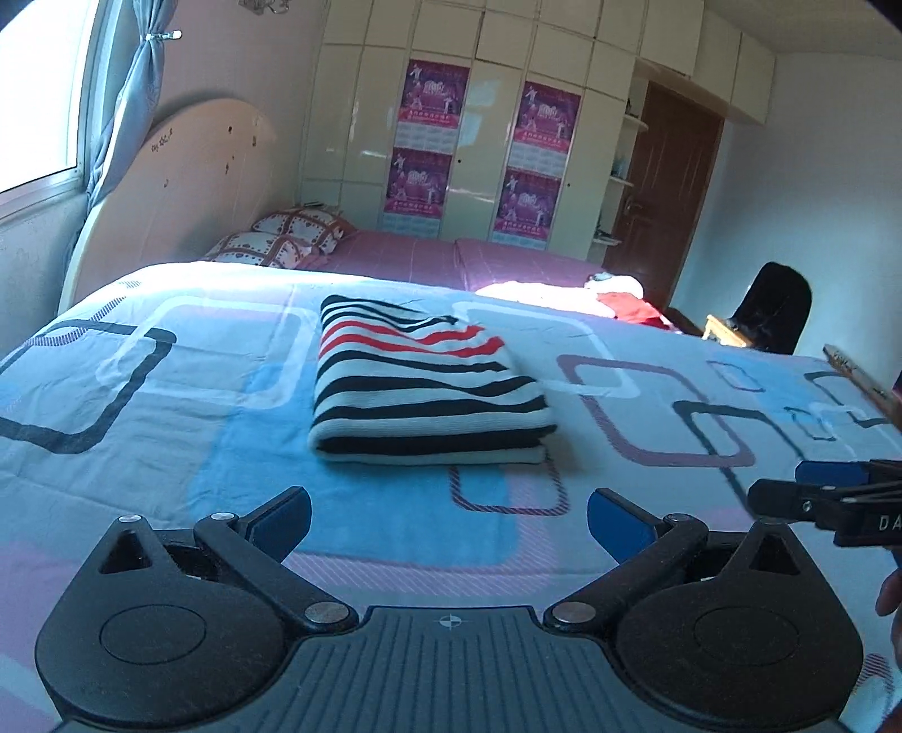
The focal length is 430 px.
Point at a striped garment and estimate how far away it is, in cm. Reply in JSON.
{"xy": [428, 383], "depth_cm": 40.4}
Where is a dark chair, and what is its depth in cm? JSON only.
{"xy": [772, 310], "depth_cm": 231.2}
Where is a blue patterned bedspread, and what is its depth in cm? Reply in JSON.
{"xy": [169, 428], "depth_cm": 33.6}
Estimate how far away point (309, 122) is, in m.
2.21
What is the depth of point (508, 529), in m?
0.33
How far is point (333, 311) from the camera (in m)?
0.52
